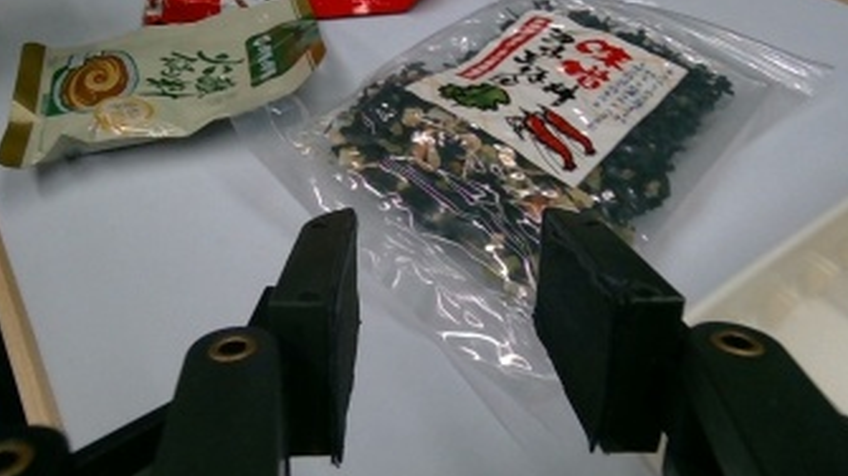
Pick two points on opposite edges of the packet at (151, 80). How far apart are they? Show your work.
Real size: about 17.7 cm
Endpoints: (12, 108), (322, 47)
Size in pixels = sqrt((322 - 12)^2 + (108 - 47)^2) = 316 px
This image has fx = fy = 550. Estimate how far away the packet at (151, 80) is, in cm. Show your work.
Distance from the camera = focal length * real size / size in pixels = 550 * 17.7 / 316 = 30.8 cm
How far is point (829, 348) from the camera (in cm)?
20.6
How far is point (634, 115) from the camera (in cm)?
26.9
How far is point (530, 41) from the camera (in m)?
0.316
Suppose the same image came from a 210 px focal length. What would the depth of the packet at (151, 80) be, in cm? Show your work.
Distance from the camera = focal length * real size / size in pixels = 210 * 17.7 / 316 = 11.8 cm
